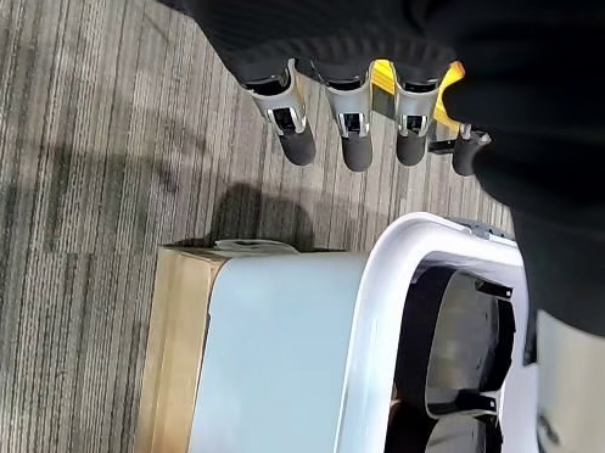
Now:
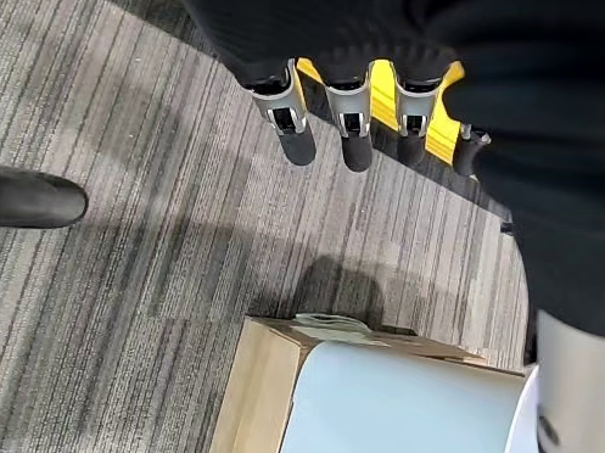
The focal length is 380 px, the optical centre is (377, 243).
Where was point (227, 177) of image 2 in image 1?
[107, 97]
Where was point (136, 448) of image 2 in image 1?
[62, 382]
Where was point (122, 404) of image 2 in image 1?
[36, 341]
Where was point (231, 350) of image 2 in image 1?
[149, 280]
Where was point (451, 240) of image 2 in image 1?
[376, 160]
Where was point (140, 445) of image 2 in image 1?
[65, 378]
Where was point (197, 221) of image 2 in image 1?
[81, 148]
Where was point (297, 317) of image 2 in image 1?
[217, 244]
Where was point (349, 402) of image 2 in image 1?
[251, 300]
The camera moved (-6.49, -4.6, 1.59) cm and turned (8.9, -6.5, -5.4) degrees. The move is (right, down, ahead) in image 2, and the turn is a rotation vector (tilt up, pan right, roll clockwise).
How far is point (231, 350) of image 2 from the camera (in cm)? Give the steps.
Same point in image 1: (149, 280)
Lens distortion: small
With the camera's turn undone = (149, 280) rotated by (-8.9, 6.5, 5.4) degrees = (195, 318)
Parallax in x = 195 - 231 = -36 px
Pixels from centre = 195 - 377 = -182 px
Depth = (focal length * move right - pixels from centre * move ahead) / parallax = (380 * (-6.49) - (-182) * 1.59) / (-36) = (-2466.2 - (-289.38)) / (-36) = -2176.82 / (-36) = 60.5 cm
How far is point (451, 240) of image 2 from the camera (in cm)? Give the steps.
Same point in image 1: (376, 160)
Lens distortion: small
With the camera's turn undone = (376, 160) rotated by (-8.9, 6.5, 5.4) degrees = (424, 222)
Parallax in x = 424 - 451 = -27 px
Pixels from centre = 424 - 377 = 47 px
Depth = (focal length * move right - pixels from centre * move ahead) / parallax = (380 * (-6.49) - 47 * 1.59) / (-27) = (-2466.2 - 74.73) / (-27) = -2540.93 / (-27) = 94.1 cm
